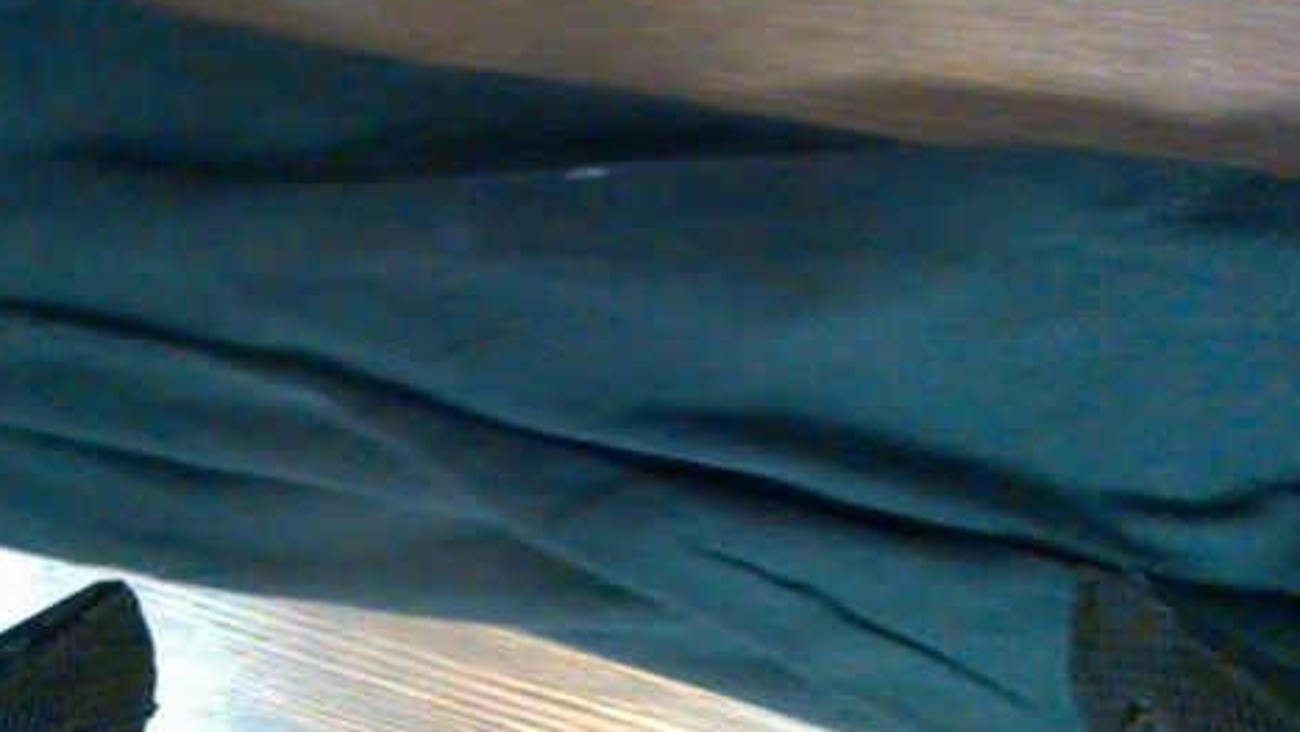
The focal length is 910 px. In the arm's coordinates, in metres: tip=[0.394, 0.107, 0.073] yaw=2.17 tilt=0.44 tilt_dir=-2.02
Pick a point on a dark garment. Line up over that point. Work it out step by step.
Dark garment: pixel (708, 391)
Going straight down, the gripper lands at: (677, 463)
Offset right in the image: about 0.006 m
Offset up in the image: about 0.014 m
Image right, in the arm's axes = (cos(yaw), sin(yaw)) = (cos(2.17), sin(2.17)) = (-0.564, 0.826)
Image up, in the arm's axes = (-sin(yaw), cos(yaw)) = (-0.826, -0.564)
Move = offset right * image right + offset up * image up = 0.006 * (-0.564, 0.826) + 0.014 * (-0.826, -0.564) = (-0.015, -0.003) m
Target = tip + move = (0.394, 0.107) + (-0.015, -0.003) = (0.379, 0.104) m
Distance to move = sqrt((-0.015)^2 + (-0.003)^2) = 0.015 m
Lined up before moving (within 0.02 m)? 0.015 < 0.02, so yes
